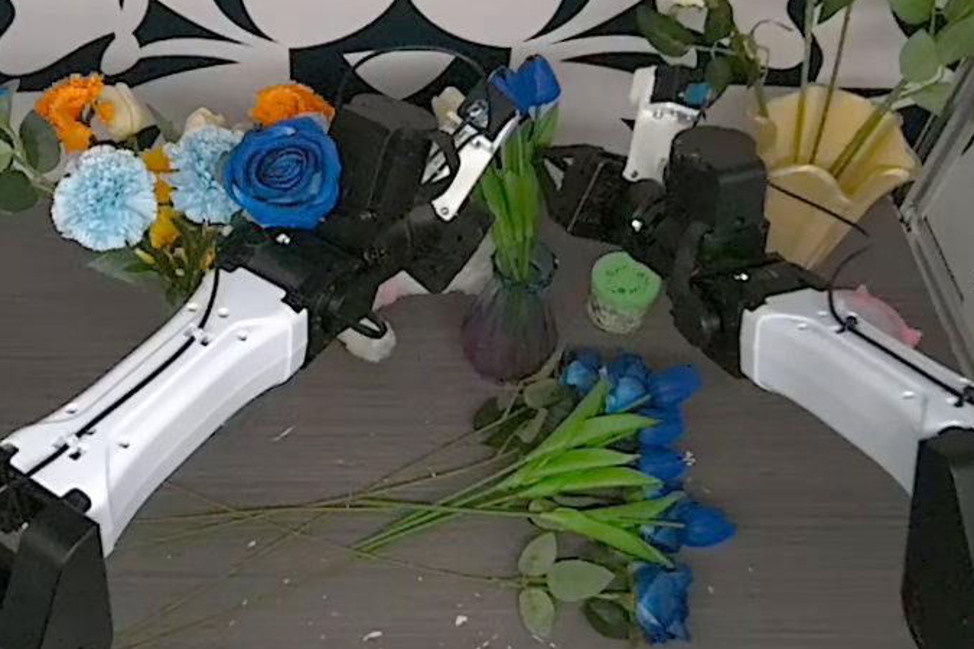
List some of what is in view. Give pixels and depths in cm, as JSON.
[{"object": "dark purple glass vase", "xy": [511, 330], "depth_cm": 103.3}]
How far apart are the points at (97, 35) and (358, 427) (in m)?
0.477
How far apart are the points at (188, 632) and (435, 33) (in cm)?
63.2
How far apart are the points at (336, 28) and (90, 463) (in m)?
0.701
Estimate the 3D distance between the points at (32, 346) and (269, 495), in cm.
30.0
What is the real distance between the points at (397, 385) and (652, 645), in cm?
33.8
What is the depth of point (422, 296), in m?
1.097
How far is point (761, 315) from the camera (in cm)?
68.7
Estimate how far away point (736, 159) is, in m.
0.724
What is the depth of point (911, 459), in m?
0.567
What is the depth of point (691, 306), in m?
0.733
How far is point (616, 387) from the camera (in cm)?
96.7
